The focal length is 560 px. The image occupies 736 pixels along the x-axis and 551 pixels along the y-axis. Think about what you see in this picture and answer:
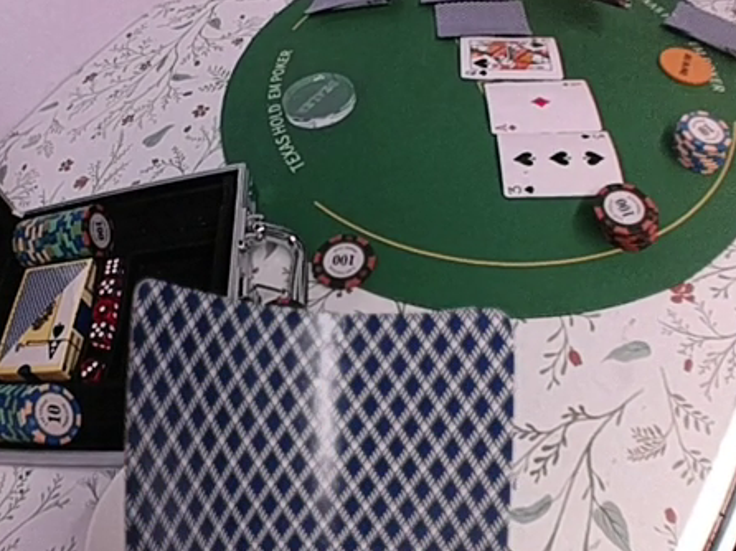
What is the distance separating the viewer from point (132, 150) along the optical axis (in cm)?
46.4

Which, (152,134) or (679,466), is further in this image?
(152,134)

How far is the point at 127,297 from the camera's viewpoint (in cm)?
35.9

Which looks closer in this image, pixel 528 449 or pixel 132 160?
pixel 528 449

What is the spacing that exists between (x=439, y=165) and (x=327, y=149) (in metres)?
0.087

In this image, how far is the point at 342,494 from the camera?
68mm

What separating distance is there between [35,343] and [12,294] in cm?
5.9

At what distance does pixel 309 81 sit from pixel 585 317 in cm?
29.5

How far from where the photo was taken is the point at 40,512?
0.295 metres

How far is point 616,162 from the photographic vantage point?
36.5 cm

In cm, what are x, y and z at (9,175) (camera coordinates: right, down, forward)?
(-36.3, -10.3, 48.5)

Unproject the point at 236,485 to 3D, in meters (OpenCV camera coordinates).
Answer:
(-0.016, 0.026, 0.066)

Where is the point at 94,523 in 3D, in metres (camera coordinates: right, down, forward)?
(-0.127, 0.117, 0.225)

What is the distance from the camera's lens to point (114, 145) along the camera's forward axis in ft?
1.549

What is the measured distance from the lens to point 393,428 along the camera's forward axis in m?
0.071

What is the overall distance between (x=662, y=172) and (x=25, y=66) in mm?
625

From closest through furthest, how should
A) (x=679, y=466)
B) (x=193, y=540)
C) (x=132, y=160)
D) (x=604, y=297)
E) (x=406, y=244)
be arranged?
1. (x=193, y=540)
2. (x=679, y=466)
3. (x=604, y=297)
4. (x=406, y=244)
5. (x=132, y=160)

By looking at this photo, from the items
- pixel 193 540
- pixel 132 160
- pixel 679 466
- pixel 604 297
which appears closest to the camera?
pixel 193 540

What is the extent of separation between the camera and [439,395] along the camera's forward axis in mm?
73

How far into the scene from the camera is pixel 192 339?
6.9 cm

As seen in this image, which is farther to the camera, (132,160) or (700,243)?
(132,160)

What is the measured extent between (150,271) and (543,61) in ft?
1.154

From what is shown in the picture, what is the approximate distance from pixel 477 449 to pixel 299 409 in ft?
0.080
